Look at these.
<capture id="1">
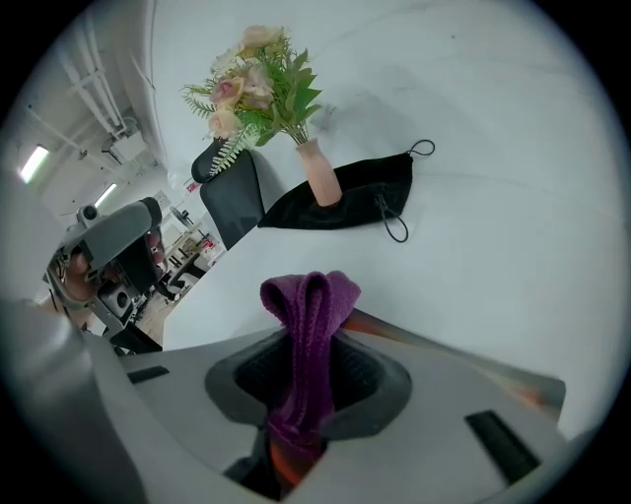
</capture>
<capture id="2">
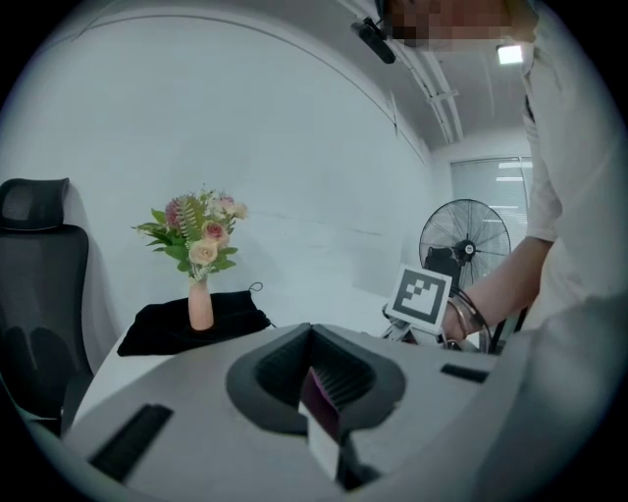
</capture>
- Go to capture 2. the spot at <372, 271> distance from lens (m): 0.90
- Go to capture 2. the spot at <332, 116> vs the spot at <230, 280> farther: spot at <332, 116>
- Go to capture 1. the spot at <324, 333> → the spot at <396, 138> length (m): 0.35
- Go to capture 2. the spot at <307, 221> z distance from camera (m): 0.59
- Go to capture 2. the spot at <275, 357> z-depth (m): 0.06
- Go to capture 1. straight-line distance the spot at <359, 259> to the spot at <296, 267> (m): 0.09
